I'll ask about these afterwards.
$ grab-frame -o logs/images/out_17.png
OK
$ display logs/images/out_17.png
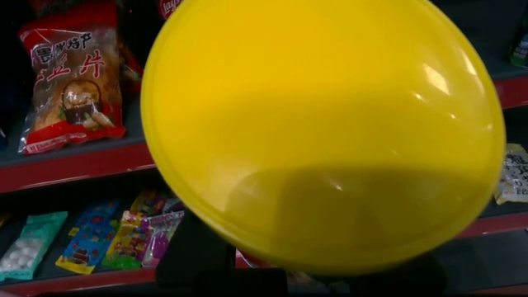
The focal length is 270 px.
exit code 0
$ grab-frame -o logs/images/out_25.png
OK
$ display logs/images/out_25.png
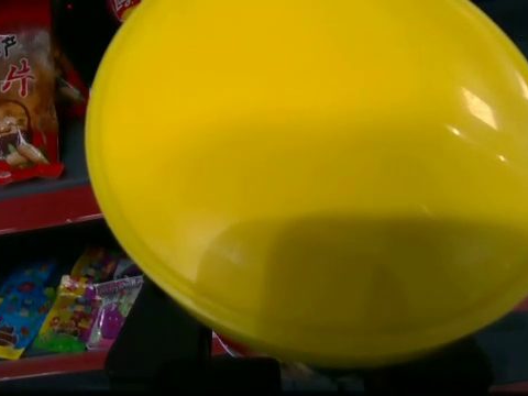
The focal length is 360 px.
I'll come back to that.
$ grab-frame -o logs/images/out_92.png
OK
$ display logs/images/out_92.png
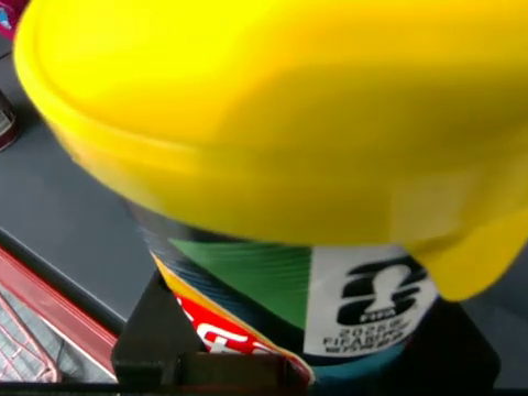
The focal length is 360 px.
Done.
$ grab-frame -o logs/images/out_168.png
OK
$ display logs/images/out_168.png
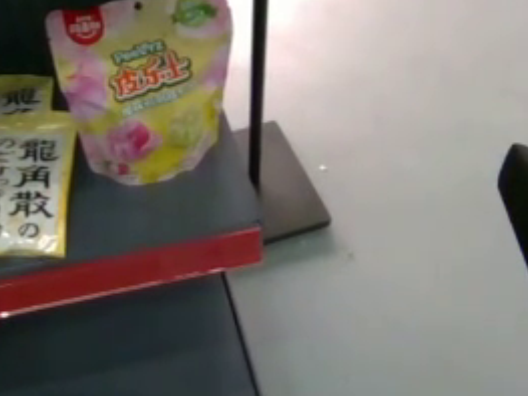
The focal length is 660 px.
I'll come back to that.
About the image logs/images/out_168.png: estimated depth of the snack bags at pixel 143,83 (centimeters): 63.4
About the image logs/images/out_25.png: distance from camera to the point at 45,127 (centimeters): 43.9
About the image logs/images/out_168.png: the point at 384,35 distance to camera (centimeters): 178.5
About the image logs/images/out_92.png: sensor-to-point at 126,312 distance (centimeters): 22.6
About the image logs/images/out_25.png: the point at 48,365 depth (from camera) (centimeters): 71.9
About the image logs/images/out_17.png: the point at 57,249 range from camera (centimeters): 80.9
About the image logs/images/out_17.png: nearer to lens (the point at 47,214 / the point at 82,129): point at 82,129
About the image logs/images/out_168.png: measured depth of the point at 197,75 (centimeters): 65.0
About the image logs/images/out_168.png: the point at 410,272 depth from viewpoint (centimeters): 132.0
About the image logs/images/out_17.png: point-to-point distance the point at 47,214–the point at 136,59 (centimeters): 69.2
